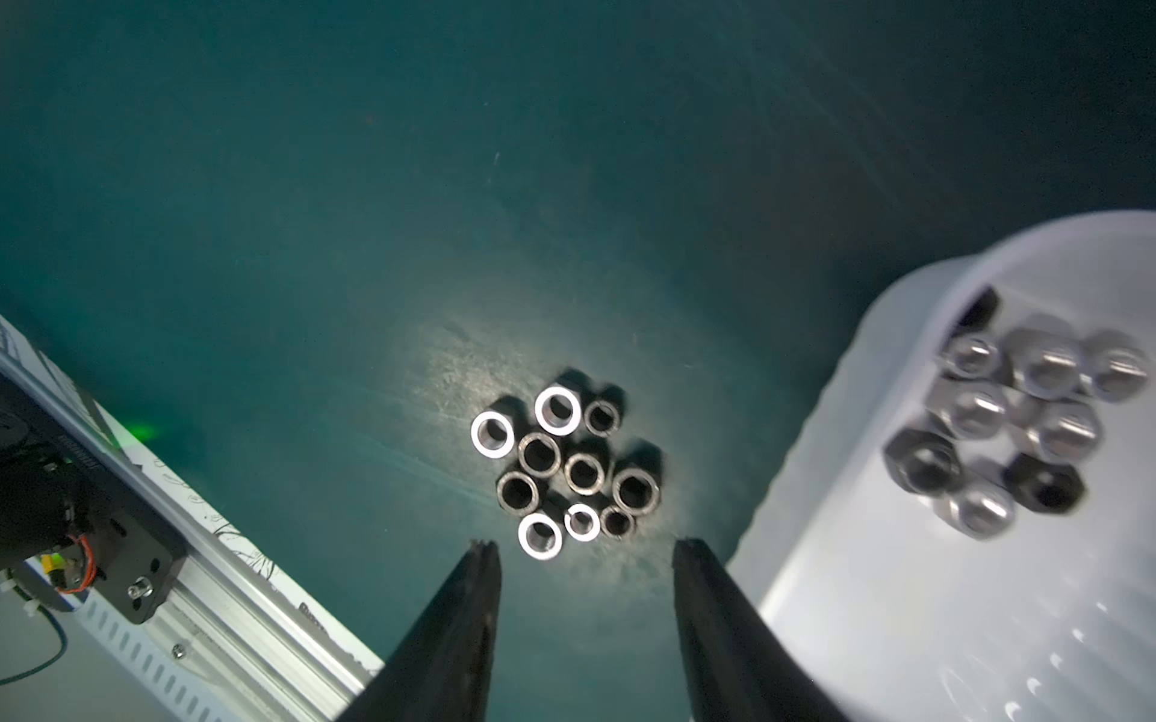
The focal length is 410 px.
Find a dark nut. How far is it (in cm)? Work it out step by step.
Pixel: (1045, 487)
Opposite edges: (1036, 512), (1049, 464)
Apparent size = √((1049 - 1036)² + (512 - 464)²) = 50 px
Physical size ≈ 2.0 cm
Depth = focal length · physical size / apparent size = 410 · 2.0 / 50 = 16.4 cm
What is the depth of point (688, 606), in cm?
9.0
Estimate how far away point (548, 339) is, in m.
0.20
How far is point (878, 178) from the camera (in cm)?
17.3
